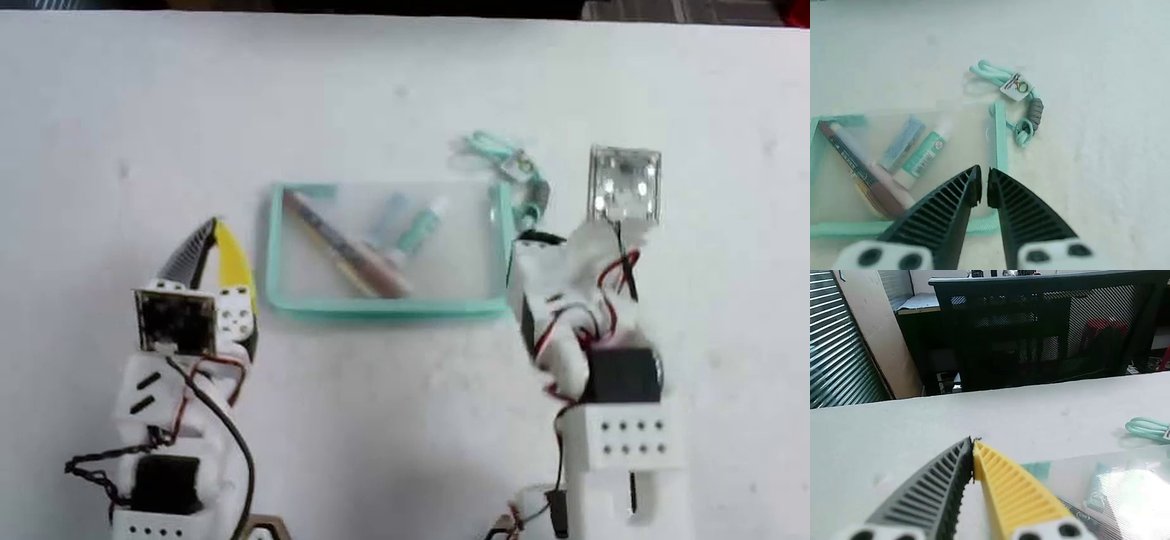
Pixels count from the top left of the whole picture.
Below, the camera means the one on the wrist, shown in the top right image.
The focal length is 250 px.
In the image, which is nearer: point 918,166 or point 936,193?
point 936,193

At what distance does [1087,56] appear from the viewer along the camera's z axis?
0.31 meters

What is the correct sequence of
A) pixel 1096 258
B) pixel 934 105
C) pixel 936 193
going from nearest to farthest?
1. pixel 1096 258
2. pixel 936 193
3. pixel 934 105

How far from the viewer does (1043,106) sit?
28.4cm

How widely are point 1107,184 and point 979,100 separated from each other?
16.5cm

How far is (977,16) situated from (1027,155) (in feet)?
0.73

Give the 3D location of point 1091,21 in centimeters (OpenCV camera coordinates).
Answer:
(12.6, -14.9, 33.5)

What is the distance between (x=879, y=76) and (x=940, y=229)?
0.30 meters

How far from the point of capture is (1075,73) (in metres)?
0.30

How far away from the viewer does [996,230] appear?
0.23m

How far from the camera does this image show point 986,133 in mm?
282

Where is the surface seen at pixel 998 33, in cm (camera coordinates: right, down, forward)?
(0.4, -13.8, 34.4)

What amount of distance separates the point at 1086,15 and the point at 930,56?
21.5 cm

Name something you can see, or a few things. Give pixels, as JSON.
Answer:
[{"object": "mint cord", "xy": [1004, 78]}]

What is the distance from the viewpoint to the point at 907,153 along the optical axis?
0.28m

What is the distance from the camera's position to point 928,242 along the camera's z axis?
0.08 metres

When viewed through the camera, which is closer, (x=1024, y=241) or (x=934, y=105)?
(x=1024, y=241)

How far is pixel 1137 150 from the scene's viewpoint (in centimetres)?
25.6
